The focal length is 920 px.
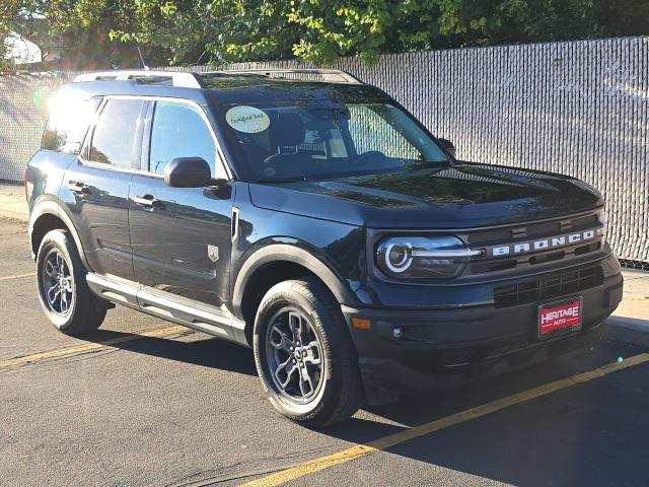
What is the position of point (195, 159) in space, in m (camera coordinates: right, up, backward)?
(-0.76, 0.49, -5.40)

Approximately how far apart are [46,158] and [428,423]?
3.91 m

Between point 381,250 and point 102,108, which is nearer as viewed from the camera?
point 381,250

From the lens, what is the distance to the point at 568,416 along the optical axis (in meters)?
5.17

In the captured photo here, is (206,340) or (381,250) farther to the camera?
(206,340)

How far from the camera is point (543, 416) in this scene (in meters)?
5.18

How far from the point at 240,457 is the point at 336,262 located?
3.63ft

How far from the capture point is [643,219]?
8.79m

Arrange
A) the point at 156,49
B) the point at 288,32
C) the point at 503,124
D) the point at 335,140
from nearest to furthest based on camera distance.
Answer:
the point at 335,140, the point at 503,124, the point at 288,32, the point at 156,49

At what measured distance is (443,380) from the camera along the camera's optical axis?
184 inches

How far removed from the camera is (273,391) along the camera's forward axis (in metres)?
5.27

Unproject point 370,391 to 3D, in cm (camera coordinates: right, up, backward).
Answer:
(24, -76, -476)

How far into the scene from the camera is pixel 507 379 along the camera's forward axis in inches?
229

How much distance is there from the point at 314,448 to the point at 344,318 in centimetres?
71

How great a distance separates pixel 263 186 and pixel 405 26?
7.23 metres

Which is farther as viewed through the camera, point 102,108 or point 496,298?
point 102,108

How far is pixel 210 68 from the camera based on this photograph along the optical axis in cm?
1420

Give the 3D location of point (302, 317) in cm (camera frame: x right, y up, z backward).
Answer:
(-12, -40, -499)

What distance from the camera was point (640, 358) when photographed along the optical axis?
6.36 metres

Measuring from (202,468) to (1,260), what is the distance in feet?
23.1

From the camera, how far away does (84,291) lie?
6.94 m

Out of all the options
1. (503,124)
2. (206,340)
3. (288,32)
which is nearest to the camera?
(206,340)

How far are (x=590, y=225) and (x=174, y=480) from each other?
2.68m
